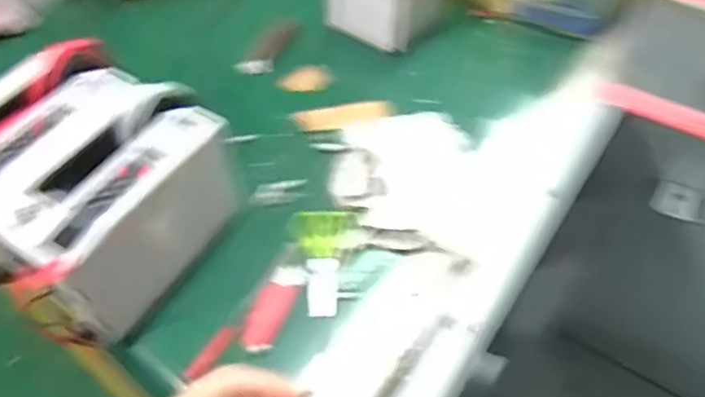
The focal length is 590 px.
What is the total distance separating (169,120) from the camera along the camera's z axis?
599mm

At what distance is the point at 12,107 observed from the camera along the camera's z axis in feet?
2.092

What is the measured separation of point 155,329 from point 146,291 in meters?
0.061

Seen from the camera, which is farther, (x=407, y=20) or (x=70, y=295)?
(x=407, y=20)

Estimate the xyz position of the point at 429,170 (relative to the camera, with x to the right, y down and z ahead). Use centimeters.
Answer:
(8.7, -3.3, 68.3)

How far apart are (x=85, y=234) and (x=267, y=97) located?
41.2 cm

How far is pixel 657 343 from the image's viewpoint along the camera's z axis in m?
0.493

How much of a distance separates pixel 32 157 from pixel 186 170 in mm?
160

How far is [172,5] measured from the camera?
1019 millimetres

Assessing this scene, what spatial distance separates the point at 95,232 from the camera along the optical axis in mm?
518

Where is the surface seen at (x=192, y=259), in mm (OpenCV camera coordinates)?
(-181, 68, 655)

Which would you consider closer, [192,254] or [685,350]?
[685,350]

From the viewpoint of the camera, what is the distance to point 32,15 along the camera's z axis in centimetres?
95.4

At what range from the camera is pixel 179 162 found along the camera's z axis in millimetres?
571

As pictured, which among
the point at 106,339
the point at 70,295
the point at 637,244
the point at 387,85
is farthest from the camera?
the point at 387,85

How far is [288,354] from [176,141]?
0.808 feet

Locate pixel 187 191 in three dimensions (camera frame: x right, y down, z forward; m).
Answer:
(-0.172, -0.007, 0.599)

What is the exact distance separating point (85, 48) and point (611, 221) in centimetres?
57.3

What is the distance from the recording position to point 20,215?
1.712 feet

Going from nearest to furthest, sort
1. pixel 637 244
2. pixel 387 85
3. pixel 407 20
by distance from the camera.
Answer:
pixel 637 244 < pixel 407 20 < pixel 387 85

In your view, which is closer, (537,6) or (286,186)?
(286,186)

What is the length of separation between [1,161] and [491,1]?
2.324ft

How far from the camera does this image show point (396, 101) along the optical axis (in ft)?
3.168
